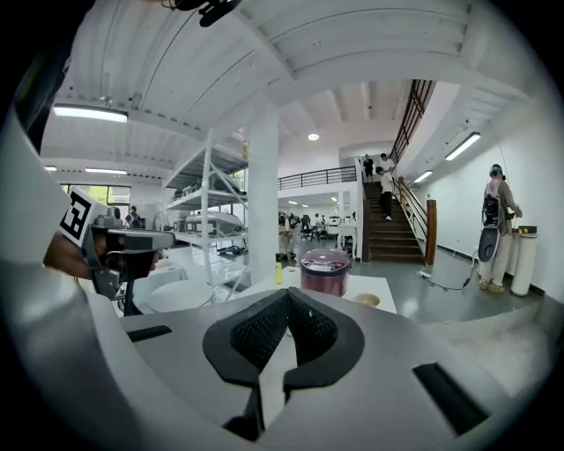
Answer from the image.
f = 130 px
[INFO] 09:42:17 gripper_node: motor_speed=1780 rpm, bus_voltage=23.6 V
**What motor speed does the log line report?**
The log line reports a motor speed of 1780 rpm.

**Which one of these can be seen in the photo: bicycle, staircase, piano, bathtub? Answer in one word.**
Staircase

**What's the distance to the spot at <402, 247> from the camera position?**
About 240 centimetres.

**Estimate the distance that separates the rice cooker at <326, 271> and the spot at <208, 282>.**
About 99 centimetres.

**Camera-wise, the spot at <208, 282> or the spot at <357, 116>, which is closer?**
The spot at <208, 282>.

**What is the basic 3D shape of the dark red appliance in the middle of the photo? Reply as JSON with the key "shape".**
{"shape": "cylinder"}

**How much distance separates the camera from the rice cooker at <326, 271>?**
About 53 centimetres.

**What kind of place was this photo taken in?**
It was taken inside a large, white-walled workshop or lab with an upper level.

